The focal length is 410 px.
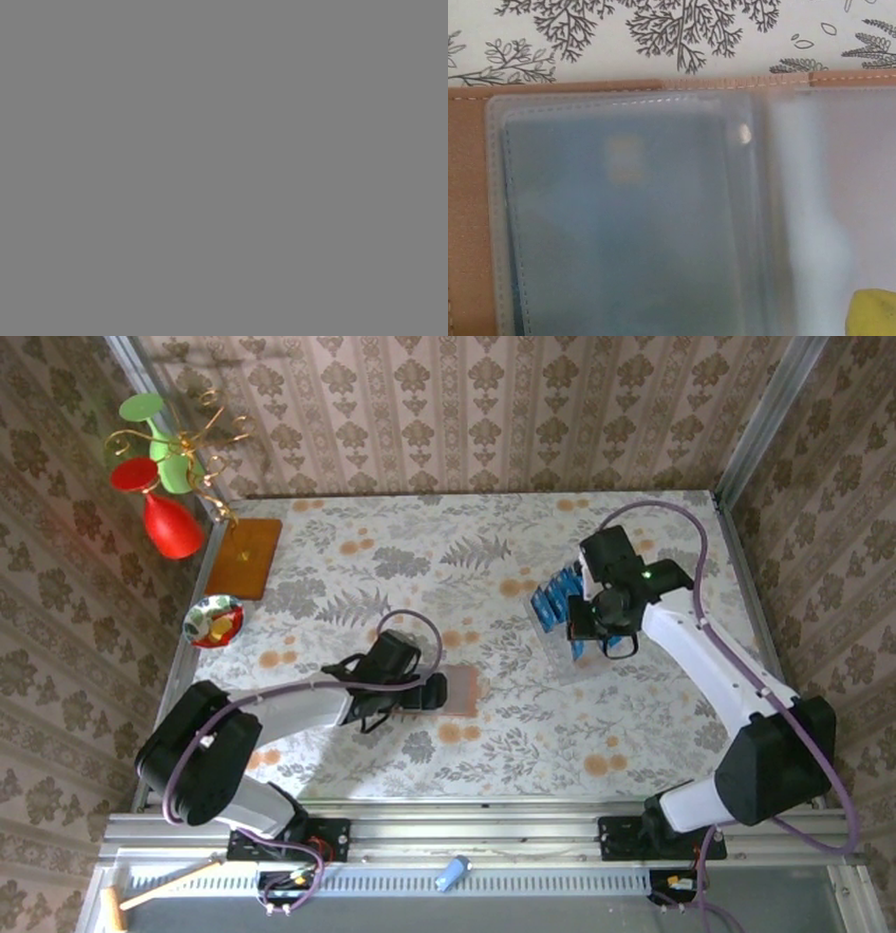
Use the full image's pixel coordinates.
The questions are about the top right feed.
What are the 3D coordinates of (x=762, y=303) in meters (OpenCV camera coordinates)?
(0.025, 0.038, 0.119)

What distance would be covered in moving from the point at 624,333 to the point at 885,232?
0.084 m

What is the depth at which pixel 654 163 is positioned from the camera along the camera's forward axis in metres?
0.108

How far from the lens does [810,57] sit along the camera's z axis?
12.6 cm

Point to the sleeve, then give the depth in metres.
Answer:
(621, 270), 0.104 metres

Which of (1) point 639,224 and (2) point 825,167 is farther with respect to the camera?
(2) point 825,167

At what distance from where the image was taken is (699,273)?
11.2cm

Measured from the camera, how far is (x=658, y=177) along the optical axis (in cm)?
10.8

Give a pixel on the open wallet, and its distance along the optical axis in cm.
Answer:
(714,260), 11.4 cm

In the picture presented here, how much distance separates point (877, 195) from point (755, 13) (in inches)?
2.60

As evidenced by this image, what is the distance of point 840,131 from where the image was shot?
0.128m

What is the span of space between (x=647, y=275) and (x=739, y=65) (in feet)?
0.208

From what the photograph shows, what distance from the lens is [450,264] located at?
0.304ft

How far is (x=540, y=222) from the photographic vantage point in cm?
9.9

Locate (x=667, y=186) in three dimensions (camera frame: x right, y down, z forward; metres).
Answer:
(-0.001, 0.005, 0.109)

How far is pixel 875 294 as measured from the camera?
0.295 feet

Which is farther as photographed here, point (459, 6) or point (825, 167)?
point (825, 167)

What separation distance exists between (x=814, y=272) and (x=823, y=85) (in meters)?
0.055
